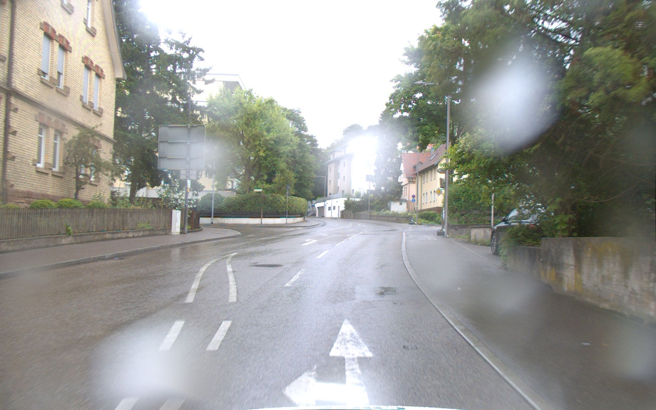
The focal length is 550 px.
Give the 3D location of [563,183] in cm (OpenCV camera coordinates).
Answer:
(413, -31, 991)

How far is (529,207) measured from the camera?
12.9 meters

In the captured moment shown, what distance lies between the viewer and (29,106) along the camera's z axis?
60.9 ft

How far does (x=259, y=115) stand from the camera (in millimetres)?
46758

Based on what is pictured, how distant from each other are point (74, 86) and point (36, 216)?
8.10m

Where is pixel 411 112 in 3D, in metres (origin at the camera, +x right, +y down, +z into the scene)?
(5.51, -6.00, 38.99)

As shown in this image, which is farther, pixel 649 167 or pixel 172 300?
pixel 649 167

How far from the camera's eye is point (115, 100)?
27.1 metres

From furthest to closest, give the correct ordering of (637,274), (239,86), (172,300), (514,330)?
(239,86) > (172,300) > (637,274) > (514,330)

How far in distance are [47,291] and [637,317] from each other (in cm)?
943

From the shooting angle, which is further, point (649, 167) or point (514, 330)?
point (649, 167)

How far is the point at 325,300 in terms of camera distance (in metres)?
9.04

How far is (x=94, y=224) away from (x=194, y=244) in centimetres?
390

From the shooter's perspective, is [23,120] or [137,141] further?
[137,141]

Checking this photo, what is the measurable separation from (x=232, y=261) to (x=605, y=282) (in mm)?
9985

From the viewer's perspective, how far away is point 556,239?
1039cm

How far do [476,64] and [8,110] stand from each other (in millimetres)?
15039

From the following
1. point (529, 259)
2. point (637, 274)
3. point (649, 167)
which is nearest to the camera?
point (637, 274)

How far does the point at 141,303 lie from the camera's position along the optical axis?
8575 mm

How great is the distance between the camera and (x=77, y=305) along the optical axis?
8.33 meters

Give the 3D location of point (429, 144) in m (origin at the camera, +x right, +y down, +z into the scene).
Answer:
(7.01, -4.02, 40.35)

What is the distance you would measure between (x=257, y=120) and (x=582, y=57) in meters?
41.7

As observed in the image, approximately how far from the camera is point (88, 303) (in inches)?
334
